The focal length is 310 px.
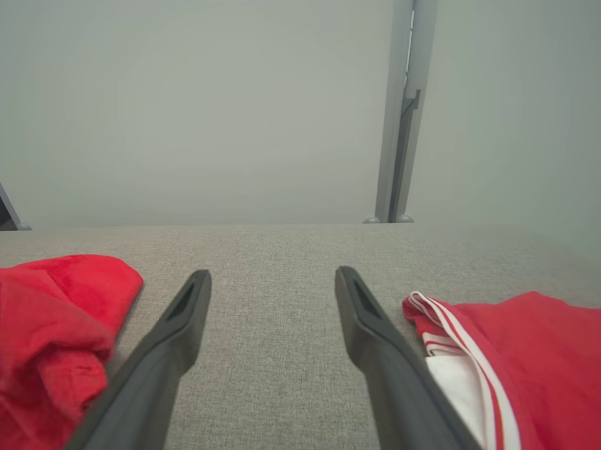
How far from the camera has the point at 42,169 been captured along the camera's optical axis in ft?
2.223

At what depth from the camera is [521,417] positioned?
15.3 cm

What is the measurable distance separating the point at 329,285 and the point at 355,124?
43.3 centimetres

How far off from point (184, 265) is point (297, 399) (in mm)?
196

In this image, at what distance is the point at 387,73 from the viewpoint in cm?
59.6

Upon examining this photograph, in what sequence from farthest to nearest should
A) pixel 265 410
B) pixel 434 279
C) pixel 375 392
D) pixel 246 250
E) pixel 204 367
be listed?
pixel 246 250 > pixel 434 279 > pixel 204 367 > pixel 265 410 > pixel 375 392

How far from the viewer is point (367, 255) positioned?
346 mm

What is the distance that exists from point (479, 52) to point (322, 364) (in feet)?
2.015

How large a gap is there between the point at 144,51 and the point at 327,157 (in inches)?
15.97

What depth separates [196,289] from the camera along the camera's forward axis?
0.088 metres

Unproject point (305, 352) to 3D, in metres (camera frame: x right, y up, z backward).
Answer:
(0.004, -0.093, -0.220)

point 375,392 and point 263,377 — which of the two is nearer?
point 375,392

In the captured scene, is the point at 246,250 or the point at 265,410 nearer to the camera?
the point at 265,410

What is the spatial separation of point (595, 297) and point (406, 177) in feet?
1.399

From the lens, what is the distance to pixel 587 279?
0.314 meters

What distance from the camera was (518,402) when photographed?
159 mm

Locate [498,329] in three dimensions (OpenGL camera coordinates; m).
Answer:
(0.129, -0.068, -0.207)

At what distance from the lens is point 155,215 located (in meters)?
0.727

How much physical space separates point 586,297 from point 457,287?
112mm

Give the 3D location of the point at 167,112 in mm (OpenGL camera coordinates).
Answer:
(-272, 230, -624)

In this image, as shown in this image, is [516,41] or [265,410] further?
[516,41]

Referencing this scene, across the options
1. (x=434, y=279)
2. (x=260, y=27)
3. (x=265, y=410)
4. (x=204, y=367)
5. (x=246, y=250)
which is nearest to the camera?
(x=265, y=410)

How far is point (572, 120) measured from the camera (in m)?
0.618
